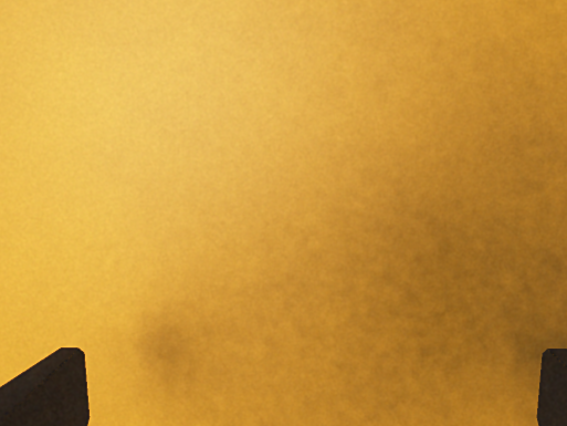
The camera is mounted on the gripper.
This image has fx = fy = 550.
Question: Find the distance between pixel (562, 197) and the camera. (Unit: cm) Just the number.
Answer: 11.6

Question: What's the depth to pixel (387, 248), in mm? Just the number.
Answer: 121

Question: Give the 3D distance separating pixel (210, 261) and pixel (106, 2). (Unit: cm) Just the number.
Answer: 5.9

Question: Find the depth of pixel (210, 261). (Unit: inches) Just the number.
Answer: 4.9

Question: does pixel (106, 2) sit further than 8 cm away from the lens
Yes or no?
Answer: Yes.

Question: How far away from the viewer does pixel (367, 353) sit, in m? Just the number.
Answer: 0.125

